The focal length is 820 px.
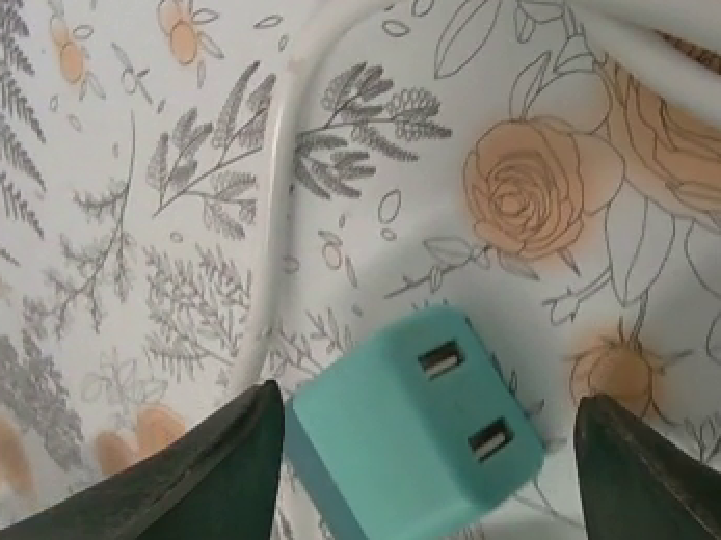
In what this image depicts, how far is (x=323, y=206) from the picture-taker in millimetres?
190

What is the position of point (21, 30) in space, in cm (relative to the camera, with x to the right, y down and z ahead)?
(-10.5, -7.5, 26.8)

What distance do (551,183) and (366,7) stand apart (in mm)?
46

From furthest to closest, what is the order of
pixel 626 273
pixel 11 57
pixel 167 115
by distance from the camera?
pixel 11 57
pixel 167 115
pixel 626 273

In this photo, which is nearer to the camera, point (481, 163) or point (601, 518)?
point (601, 518)

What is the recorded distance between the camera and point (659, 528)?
0.089m

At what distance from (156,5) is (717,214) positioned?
5.96 inches

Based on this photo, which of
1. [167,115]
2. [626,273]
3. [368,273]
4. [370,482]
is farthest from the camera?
[167,115]

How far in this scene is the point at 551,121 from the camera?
0.142 meters

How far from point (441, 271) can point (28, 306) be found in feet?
0.692

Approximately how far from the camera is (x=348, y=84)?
17.4 cm

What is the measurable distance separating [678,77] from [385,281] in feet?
0.270

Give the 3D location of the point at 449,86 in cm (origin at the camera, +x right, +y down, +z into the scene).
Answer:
(1.7, -3.5, 15.6)

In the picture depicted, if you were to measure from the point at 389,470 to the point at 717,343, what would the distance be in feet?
0.213

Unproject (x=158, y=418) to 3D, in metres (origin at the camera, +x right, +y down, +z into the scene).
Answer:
(-0.066, 0.049, 0.274)

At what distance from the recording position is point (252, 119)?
20.0 cm

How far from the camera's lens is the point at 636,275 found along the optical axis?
138 mm

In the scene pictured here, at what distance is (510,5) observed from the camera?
14.2cm

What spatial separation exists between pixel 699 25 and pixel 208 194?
0.139 m

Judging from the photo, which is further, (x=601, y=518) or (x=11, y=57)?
(x=11, y=57)

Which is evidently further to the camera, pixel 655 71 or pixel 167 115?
pixel 167 115

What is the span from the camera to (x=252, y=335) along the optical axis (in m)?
0.216

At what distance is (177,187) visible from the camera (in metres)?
0.230
